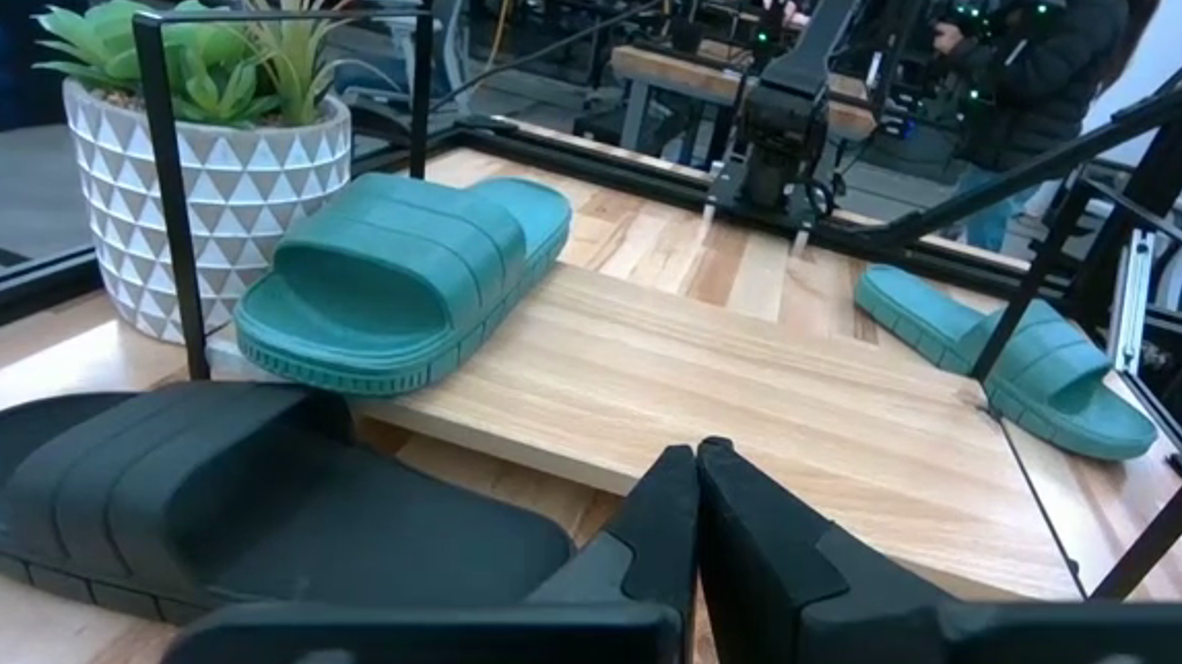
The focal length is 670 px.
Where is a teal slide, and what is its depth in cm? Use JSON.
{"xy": [409, 264], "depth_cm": 29.7}
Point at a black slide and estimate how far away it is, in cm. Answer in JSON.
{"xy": [184, 500], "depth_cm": 21.3}
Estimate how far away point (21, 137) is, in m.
2.532
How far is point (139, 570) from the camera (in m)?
0.218
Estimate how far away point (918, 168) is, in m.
3.087
